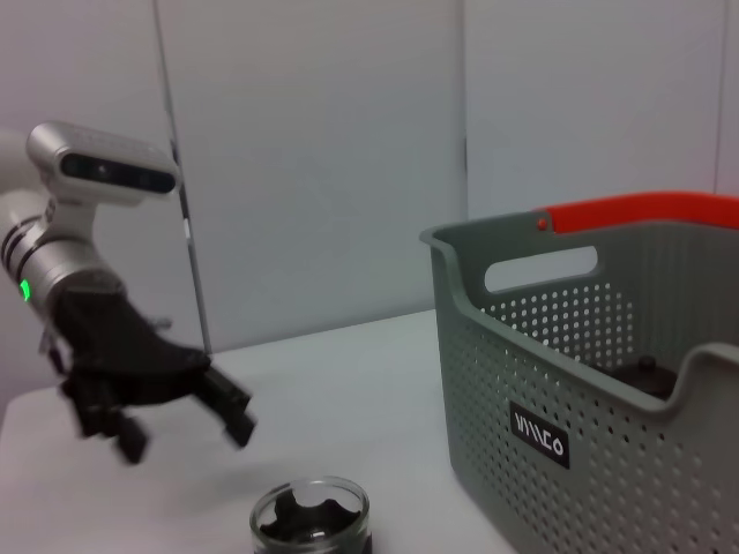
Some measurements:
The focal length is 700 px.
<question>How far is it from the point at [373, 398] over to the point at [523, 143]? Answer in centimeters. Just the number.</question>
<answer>36.1</answer>
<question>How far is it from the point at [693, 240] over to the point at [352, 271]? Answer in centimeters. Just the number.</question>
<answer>46.4</answer>
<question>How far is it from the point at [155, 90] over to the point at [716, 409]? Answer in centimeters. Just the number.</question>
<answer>70.4</answer>
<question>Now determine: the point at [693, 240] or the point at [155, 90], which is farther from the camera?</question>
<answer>point at [155, 90]</answer>
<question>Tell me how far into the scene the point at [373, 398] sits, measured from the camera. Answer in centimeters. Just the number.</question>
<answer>70.7</answer>
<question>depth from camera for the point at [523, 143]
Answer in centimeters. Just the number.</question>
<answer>84.0</answer>
